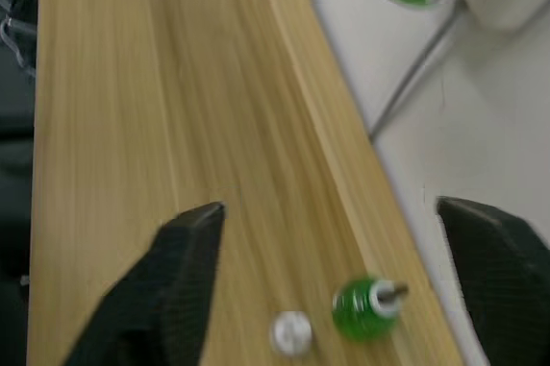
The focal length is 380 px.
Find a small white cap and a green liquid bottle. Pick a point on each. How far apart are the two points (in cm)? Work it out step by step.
Small white cap: at (292, 330), depth ~ 24.2 cm
Green liquid bottle: at (366, 306), depth ~ 22.9 cm
Offset in the image plane ~ 5.0 cm
Depth offset = 24.2 - 22.9 = 1.3 cm
Distance = sqrt(offset in the image plane**2 + depth offset**2) = sqrt(5.0**2 + 1.3**2) = 5.2 cm
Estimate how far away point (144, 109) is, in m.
0.317
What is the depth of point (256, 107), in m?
0.353
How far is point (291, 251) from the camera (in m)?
0.291
